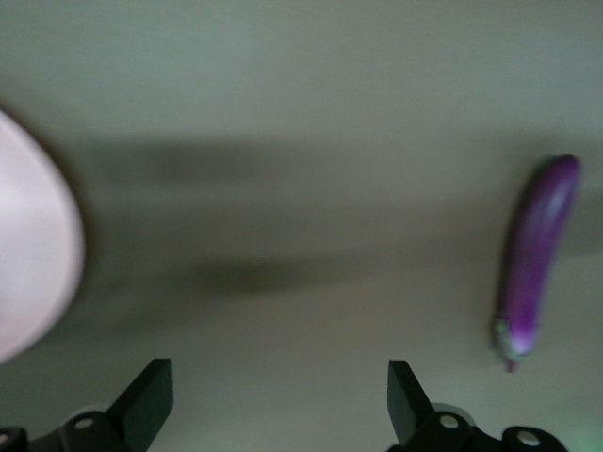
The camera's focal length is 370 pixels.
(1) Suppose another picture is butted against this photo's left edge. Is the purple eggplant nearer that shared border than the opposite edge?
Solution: no
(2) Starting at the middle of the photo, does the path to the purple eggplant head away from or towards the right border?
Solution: towards
